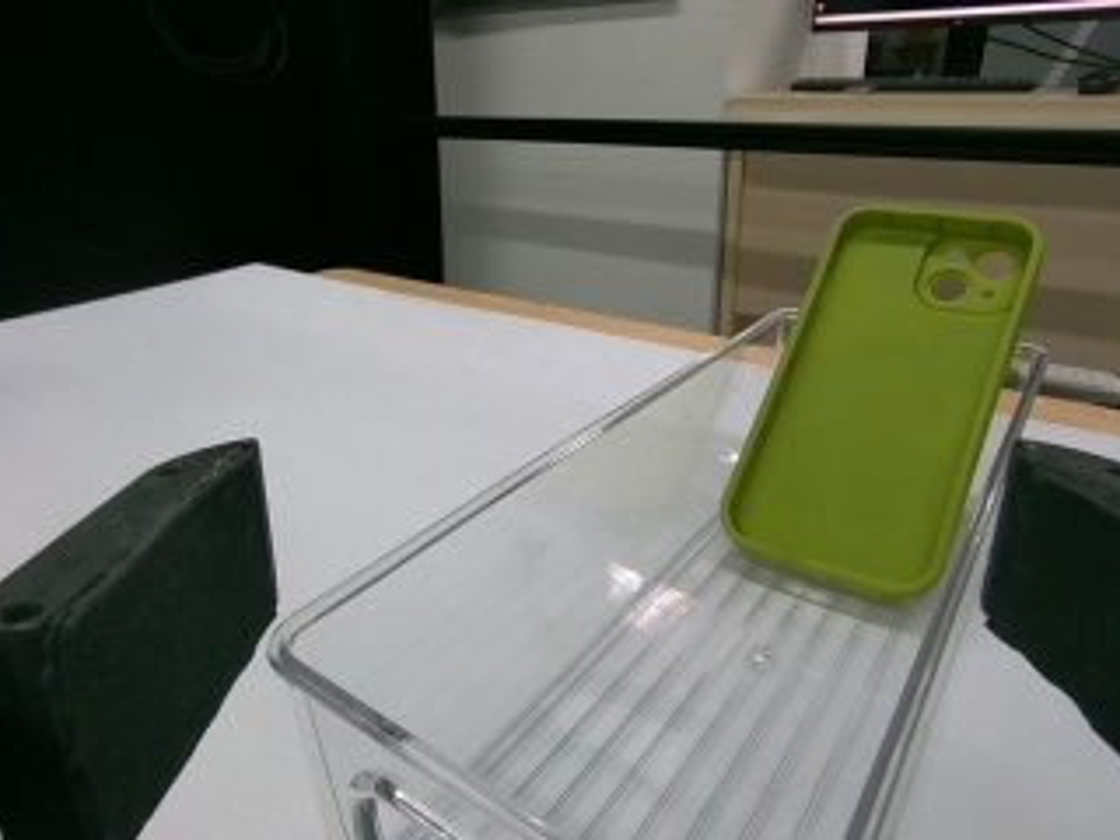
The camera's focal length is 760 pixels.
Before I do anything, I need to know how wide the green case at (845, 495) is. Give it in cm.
7.4 cm
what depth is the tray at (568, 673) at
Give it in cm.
22.3 cm
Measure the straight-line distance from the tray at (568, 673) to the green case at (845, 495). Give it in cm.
11.6 cm
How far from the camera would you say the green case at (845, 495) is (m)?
0.265 m
